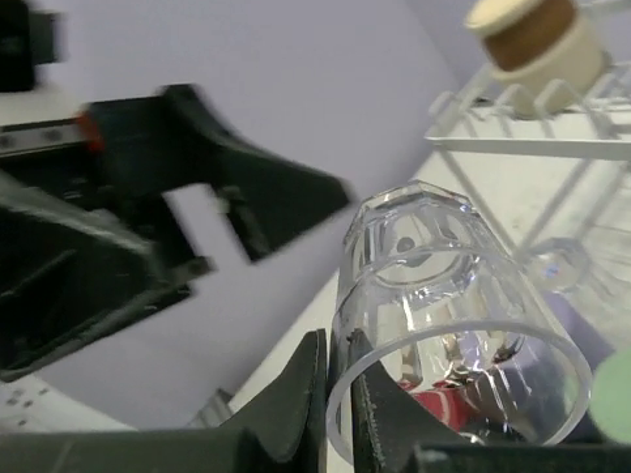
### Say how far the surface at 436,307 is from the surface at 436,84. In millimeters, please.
955 mm.

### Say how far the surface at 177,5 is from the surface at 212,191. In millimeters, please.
630 mm.

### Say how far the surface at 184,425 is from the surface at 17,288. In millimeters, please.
162 mm.

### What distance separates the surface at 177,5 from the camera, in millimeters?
783 mm.

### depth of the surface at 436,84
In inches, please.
39.0 in.

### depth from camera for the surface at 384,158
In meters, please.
0.969 m.

